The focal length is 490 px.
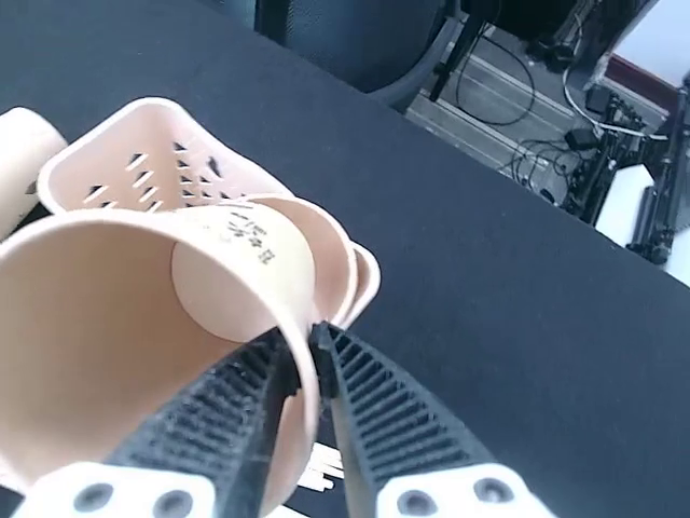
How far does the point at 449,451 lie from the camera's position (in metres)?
0.088

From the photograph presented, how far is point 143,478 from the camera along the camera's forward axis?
7.6 cm

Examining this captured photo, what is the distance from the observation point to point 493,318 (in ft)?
1.275

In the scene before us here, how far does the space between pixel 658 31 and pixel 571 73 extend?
232mm

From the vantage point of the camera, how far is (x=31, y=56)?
1.379ft

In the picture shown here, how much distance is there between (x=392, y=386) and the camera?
0.106m

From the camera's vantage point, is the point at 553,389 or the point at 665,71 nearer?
the point at 553,389

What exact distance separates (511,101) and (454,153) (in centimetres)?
107.9

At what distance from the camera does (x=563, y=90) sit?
143.5 cm

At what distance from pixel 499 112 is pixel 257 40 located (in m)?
1.073

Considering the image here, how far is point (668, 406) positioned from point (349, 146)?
0.330 meters

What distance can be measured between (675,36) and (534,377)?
1.369m

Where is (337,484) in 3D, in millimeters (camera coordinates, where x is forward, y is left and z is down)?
(329, 1, 154)

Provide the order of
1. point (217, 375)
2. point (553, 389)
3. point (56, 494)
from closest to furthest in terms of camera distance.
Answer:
point (56, 494) → point (217, 375) → point (553, 389)

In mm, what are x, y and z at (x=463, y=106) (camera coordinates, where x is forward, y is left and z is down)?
(1367, -344, -409)

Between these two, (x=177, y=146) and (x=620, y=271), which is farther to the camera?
(x=620, y=271)

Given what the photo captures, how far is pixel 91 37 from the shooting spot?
1.431 feet

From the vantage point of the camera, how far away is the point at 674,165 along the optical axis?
1065mm

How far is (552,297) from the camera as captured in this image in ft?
1.323

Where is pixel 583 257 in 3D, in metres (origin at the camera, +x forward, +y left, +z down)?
(0.422, -0.210, 0.003)

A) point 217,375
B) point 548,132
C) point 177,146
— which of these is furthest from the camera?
point 548,132

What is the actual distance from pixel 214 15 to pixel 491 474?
484 millimetres

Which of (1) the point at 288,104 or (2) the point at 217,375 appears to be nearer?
(2) the point at 217,375
